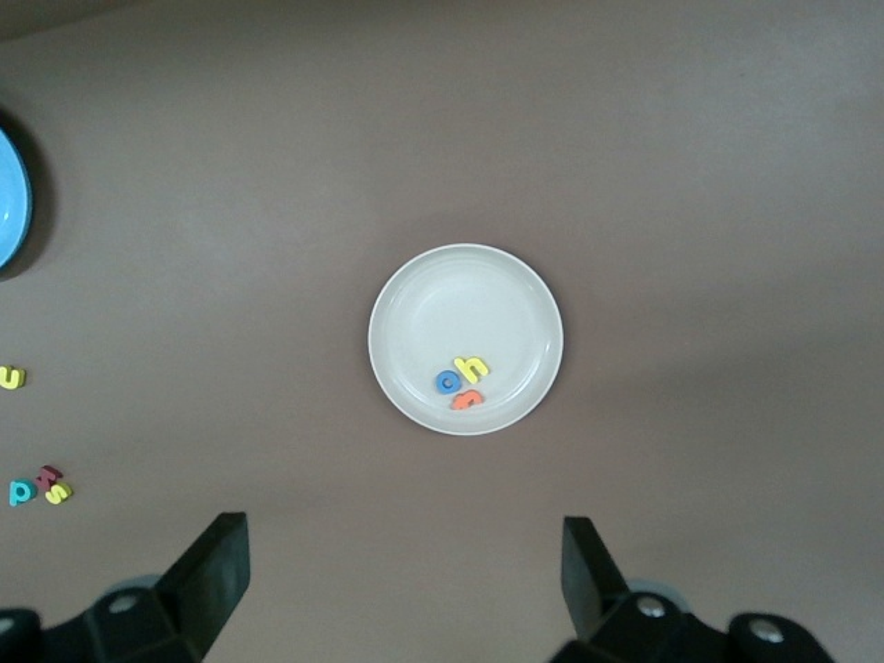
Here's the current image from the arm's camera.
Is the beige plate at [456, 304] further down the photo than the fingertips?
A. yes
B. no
B
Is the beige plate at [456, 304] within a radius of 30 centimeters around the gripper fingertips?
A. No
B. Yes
A
